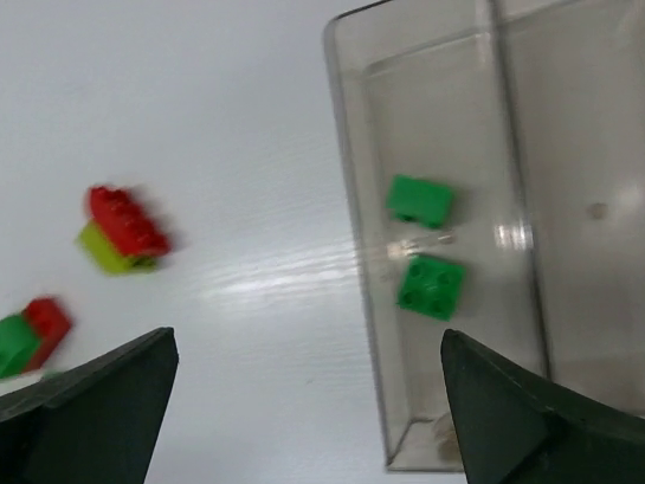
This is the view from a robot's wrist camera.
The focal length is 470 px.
[request] Scrolling through this picture from its upper end, which of the yellow-green lego seen at column 92, row 239 or the green brick seen at column 5, row 349 do you come across first?
A. the yellow-green lego B. the green brick
[reply] A
[request] Which direction, right or left, do you sweep the green brick seen at column 5, row 349 to get it farther from the gripper, as the camera sees it?
A. right B. left
[reply] B
[request] Would the red lego seen at column 123, row 221 be cut away before the middle if you cropped the photo bit by bit from its right side?
A. no B. yes
[reply] A
[request] Which half, top or bottom, does the green lego seen at column 431, row 286 occupy after the frame is given a three-quarter turn anticlockwise?
A. bottom B. top
[reply] A
[request] Along the image's horizontal, which way should someone push the green brick seen at column 5, row 349 to move it toward the red lego seen at column 123, row 221, left or right?
A. left B. right
[reply] B
[request] After turning the image 90 degrees counterclockwise, is the yellow-green lego seen at column 92, row 239 below or above the green lego seen at column 431, row 286?
A. below B. above
[reply] A
